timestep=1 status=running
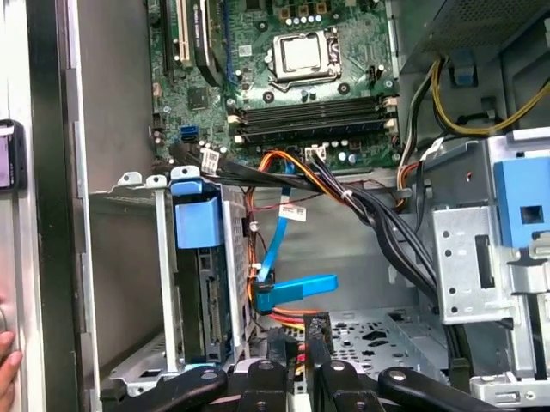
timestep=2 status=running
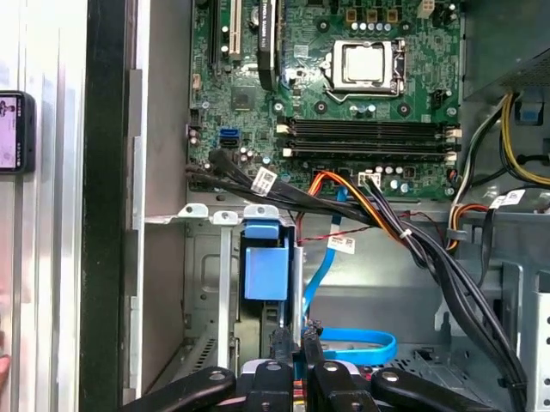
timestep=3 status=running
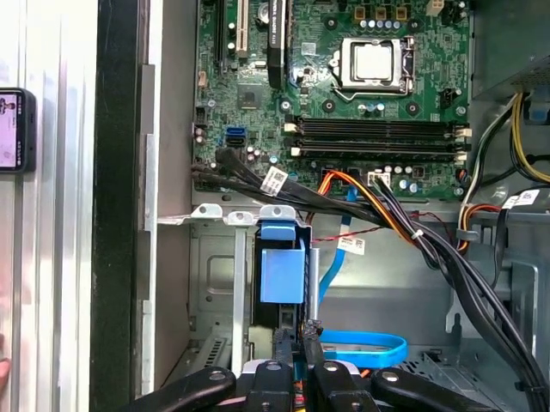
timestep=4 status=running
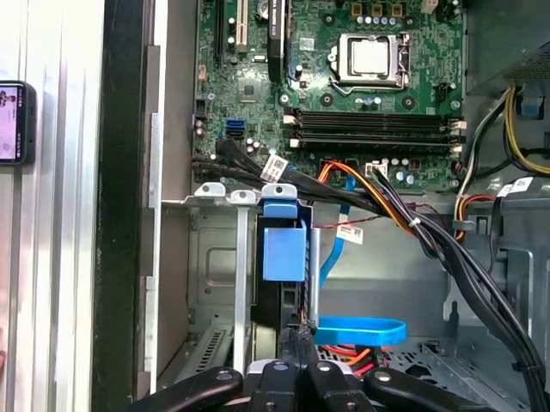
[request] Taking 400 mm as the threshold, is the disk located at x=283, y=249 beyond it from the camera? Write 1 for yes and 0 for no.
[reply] 0
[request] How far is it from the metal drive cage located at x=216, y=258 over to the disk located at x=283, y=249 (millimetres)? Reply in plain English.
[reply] In the real scene, the metal drive cage located at x=216, y=258 and the disk located at x=283, y=249 are separated by 167 mm, point to point.
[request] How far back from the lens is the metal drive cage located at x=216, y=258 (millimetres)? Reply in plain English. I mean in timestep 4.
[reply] Along the camera's viewing axis, the metal drive cage located at x=216, y=258 is 322 mm out.
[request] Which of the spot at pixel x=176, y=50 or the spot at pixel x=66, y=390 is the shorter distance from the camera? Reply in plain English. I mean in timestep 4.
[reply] Comparing the spot at pixel x=176, y=50 with the spot at pixel x=66, y=390, the nearer to the camera is the spot at pixel x=176, y=50.
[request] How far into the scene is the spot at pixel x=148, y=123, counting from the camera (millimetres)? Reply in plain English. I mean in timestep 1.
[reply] The spot at pixel x=148, y=123 lies at roughly 340 mm from the camera.
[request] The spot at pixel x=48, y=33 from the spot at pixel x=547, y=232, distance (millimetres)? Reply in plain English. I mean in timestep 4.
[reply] A straight line from the spot at pixel x=48, y=33 to the spot at pixel x=547, y=232 would be 446 mm long.
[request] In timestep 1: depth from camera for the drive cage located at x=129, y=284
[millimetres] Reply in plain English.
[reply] Along the camera's viewing axis, the drive cage located at x=129, y=284 is 276 mm out.
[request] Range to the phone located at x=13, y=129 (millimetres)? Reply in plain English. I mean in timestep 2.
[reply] The phone located at x=13, y=129 has a depth from the camera of 319 mm.
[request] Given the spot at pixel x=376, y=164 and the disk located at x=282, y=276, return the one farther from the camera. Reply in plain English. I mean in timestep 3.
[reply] Between the disk located at x=282, y=276 and the spot at pixel x=376, y=164, the one that lies farther from the camera is the spot at pixel x=376, y=164.
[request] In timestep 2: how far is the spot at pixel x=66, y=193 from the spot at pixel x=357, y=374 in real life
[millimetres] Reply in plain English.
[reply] The spot at pixel x=357, y=374 and the spot at pixel x=66, y=193 sit about 327 mm from each other.
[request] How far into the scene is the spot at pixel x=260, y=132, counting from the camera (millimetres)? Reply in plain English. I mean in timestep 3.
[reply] The estimated depth of the spot at pixel x=260, y=132 from the camera is 303 mm.
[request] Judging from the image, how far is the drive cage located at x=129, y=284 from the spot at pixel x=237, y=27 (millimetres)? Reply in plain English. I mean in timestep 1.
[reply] The 3D distance between the drive cage located at x=129, y=284 and the spot at pixel x=237, y=27 comes to 270 mm.
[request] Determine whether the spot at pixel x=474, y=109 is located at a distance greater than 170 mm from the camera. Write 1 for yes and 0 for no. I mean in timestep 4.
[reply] 1
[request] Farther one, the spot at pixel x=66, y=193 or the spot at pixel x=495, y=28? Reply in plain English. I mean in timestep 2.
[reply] Comparing how far the spot at pixel x=66, y=193 and the spot at pixel x=495, y=28 are from the camera, the farther is the spot at pixel x=66, y=193.
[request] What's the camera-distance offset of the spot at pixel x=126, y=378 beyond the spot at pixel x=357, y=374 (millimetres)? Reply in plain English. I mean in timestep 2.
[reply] Relative to the camera, the spot at pixel x=126, y=378 is deeper than the spot at pixel x=357, y=374 by 45 mm.
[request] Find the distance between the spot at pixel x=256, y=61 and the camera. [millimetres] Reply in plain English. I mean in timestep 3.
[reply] The depth of the spot at pixel x=256, y=61 is 302 mm.
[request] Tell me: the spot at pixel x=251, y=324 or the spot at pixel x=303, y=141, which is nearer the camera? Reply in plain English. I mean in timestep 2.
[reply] Checking the spot at pixel x=251, y=324 against the spot at pixel x=303, y=141, the one with less depth is the spot at pixel x=251, y=324.
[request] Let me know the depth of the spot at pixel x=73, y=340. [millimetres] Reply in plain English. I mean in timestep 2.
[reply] The z-distance from the camera to the spot at pixel x=73, y=340 is 335 mm.
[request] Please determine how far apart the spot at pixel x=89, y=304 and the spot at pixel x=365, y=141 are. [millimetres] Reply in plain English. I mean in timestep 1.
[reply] Measured in 3D, the distance from the spot at pixel x=89, y=304 to the spot at pixel x=365, y=141 is 267 mm.
